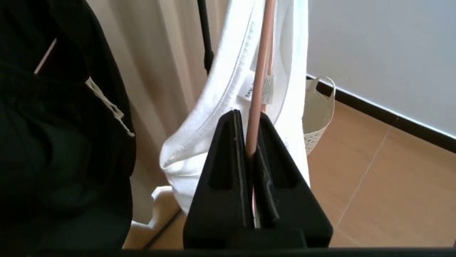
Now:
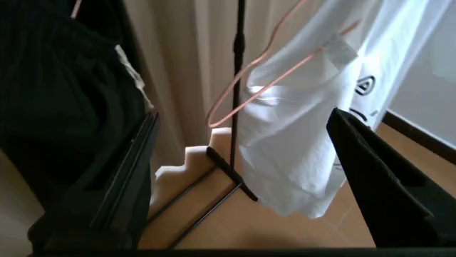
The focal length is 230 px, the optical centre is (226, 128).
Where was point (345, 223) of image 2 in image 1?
[346, 221]
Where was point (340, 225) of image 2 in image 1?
[341, 223]
